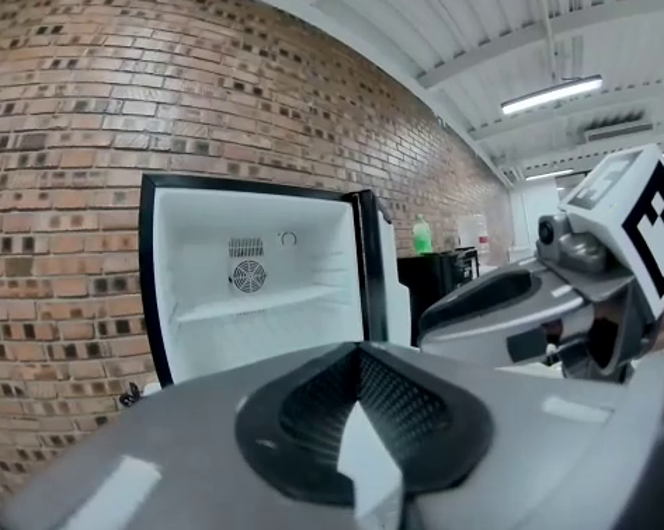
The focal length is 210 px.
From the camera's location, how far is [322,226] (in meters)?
0.55

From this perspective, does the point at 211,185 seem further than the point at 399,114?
No

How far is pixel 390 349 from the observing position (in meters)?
0.10

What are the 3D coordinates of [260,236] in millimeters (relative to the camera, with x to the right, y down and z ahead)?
(-193, -75, 554)

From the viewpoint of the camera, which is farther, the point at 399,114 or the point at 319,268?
the point at 399,114

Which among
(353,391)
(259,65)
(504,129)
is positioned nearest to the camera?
(353,391)

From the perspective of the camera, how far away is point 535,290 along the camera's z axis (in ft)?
0.33

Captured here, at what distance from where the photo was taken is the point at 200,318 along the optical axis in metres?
0.33

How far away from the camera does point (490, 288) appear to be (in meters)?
0.16

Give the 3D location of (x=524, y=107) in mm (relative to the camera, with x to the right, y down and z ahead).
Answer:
(2039, -1647, 1350)

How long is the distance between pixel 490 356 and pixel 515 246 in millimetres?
5630

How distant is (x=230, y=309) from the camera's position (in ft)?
1.22

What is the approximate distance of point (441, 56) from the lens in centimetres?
131.3

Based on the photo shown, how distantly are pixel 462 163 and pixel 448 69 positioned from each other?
3.507 ft

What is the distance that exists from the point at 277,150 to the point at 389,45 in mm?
1719

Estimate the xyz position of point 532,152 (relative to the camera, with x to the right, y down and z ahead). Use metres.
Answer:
(3.904, -2.125, 2.724)

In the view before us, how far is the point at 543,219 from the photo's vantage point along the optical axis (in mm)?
108

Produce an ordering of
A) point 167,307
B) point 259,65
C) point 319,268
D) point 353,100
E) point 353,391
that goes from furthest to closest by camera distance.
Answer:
point 353,100
point 259,65
point 319,268
point 167,307
point 353,391

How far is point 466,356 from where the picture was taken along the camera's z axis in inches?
4.05

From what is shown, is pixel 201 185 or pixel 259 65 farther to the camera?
pixel 259 65

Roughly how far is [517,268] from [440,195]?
1761 mm

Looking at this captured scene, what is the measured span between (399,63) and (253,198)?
2274mm

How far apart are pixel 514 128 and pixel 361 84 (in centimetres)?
285.9
